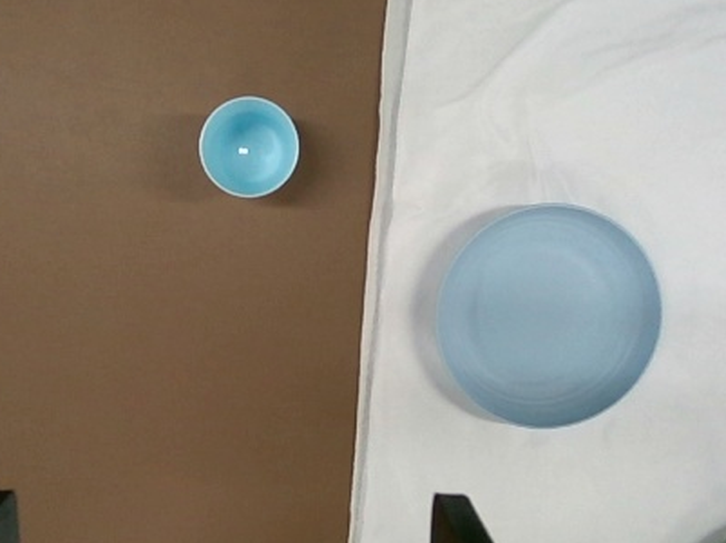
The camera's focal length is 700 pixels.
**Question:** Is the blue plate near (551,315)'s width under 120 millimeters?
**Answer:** No

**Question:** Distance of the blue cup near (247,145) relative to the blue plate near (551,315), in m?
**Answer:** 0.309

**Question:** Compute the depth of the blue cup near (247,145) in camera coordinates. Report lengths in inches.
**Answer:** 23.9

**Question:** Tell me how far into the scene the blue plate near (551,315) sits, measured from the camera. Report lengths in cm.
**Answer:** 62.4

